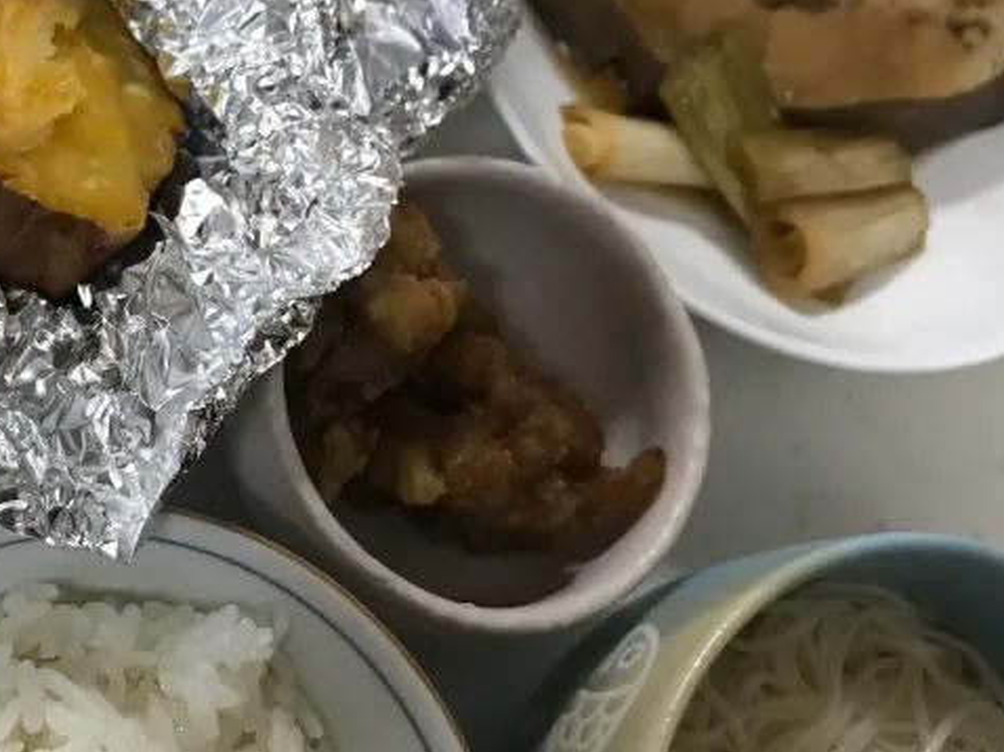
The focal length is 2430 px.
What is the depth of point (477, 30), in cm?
34.0
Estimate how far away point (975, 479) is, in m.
0.388
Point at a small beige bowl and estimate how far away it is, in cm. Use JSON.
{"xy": [557, 330], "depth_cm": 36.4}
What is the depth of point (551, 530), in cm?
34.5
